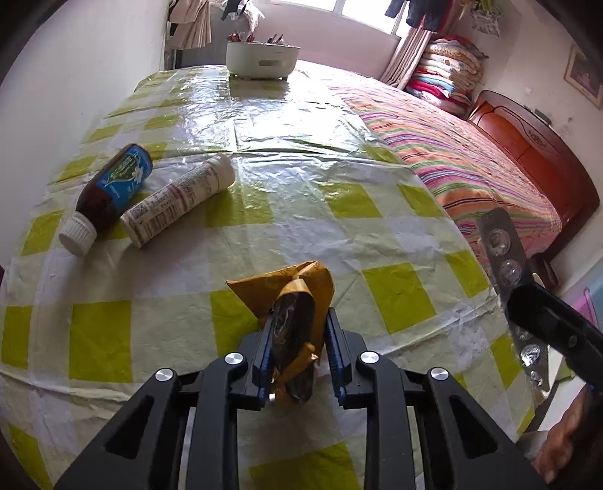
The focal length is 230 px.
What's the additional depth of the spot at pixel (251, 138) compared with the yellow wrapper at (297, 301)? Give it in cm. Just the number. If it isn't there, say absent. 17.9
How far does the camera sit from the striped bed at (452, 150)? Give it in cm. Just the number. If it isn't there, say absent. 48.1
Find which of the spot at pixel (320, 78) and the spot at pixel (384, 233) lies farther from the camera. spot at pixel (320, 78)
Find the table. Give the pixel, then the depth in cm. If it isn't there, say absent. (264, 241), 17.4 cm
Which object, the spot at pixel (466, 314) or the spot at pixel (449, 221), has more distance to the camera? spot at pixel (449, 221)
